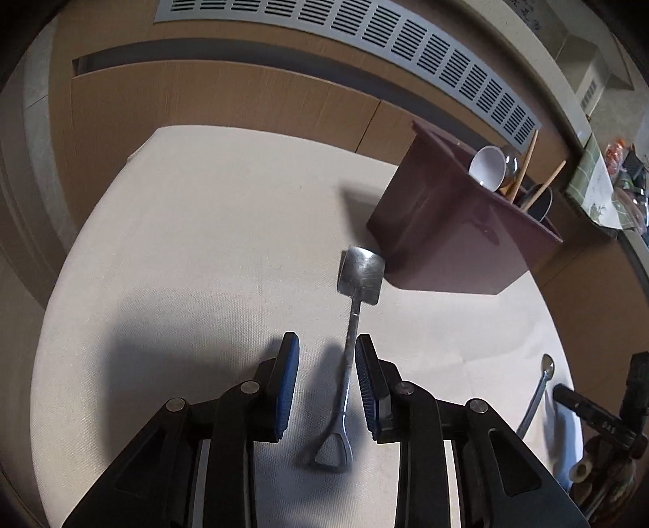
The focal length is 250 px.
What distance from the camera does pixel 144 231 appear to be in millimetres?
140

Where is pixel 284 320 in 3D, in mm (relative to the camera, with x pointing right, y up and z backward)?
(-24, -27, -144)

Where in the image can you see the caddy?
(454, 232)

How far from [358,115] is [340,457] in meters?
0.345

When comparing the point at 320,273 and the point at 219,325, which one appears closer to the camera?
the point at 219,325

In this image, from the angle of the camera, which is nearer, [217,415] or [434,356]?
[217,415]

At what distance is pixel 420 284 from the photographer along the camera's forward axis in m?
0.191

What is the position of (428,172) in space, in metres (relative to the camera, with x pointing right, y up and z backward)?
(0.067, 0.067, -0.143)

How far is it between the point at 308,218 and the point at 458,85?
0.936ft

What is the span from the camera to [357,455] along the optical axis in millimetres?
108

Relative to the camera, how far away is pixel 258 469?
90 millimetres

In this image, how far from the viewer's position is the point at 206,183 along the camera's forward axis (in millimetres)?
187

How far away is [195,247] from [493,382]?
0.260 m

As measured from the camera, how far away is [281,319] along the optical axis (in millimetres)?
143

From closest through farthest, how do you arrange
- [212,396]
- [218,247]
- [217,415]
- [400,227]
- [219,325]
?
[217,415]
[212,396]
[219,325]
[218,247]
[400,227]

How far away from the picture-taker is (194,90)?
0.206 meters

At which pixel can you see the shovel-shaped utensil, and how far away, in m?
(357, 309), 0.167 m

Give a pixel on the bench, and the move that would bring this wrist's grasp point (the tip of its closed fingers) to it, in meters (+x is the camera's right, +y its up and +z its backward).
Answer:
[183,244], offset (-0.096, 0.055, -0.017)

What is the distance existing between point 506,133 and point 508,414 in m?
0.405

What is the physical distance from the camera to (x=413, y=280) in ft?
0.608
